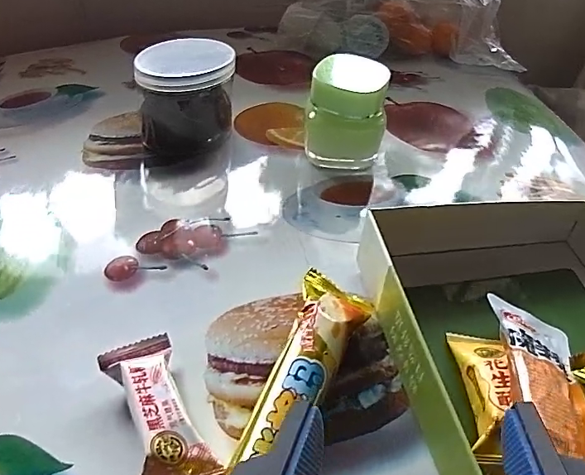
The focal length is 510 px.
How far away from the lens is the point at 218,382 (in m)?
0.219

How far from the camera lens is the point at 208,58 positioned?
1.072 feet

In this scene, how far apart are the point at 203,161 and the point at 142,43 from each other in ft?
0.778

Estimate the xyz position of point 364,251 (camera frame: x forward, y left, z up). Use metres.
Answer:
(0.255, -0.036, -0.007)

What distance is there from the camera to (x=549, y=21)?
2.029 ft

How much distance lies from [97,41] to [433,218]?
16.80 inches

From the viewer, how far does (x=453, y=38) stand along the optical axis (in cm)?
45.1

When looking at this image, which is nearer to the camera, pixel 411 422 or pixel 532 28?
pixel 411 422

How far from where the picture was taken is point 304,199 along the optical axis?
1.032 ft

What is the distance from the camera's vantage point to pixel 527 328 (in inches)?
8.77

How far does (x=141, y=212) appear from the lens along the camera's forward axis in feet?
0.979

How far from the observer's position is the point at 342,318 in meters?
0.224

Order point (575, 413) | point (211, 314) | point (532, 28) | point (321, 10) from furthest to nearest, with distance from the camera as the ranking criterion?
point (532, 28), point (321, 10), point (211, 314), point (575, 413)

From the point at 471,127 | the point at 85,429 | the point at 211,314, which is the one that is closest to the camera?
the point at 85,429

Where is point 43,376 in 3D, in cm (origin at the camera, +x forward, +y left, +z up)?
(21.4, 12.0, -6.0)

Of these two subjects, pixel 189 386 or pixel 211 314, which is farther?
pixel 211 314

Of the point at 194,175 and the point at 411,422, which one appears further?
the point at 194,175

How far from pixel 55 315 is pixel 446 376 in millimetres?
196

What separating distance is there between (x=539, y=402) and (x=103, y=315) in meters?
0.204

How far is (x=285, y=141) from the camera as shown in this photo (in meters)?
0.363

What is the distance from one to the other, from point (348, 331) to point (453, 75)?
1.165 ft

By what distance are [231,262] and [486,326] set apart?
0.138m

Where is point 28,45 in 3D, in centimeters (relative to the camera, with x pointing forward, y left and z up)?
(50.3, 31.4, 22.1)
